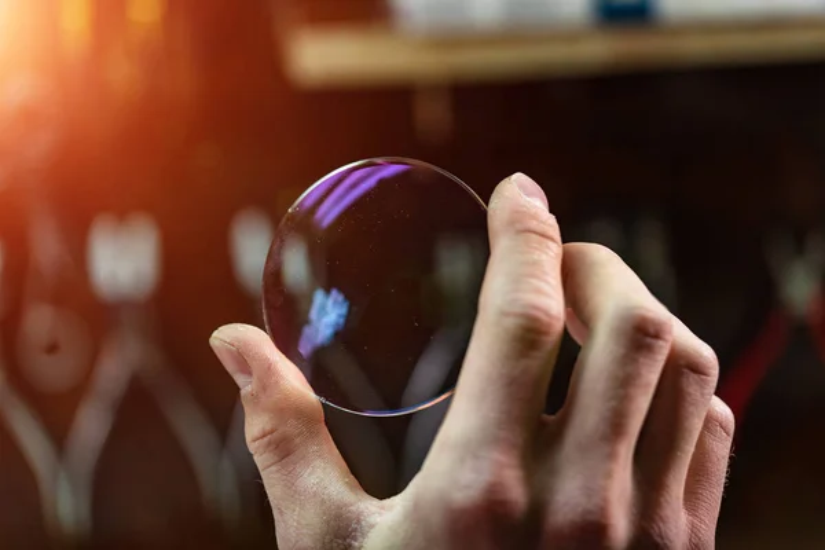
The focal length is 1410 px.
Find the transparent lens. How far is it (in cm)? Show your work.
Pixel: (377, 285)
Endpoints: (352, 411), (402, 161)
Apparent size = √((402 - 352)² + (411 - 161)²) = 255 px
Physical size ≈ 6.8 cm
Distance from the camera = focal length × physical size / apparent size = 1410 × 6.8 / 255 = 37.6 cm
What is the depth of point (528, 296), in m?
0.303
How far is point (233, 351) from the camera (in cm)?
33.8
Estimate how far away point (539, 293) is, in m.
0.305
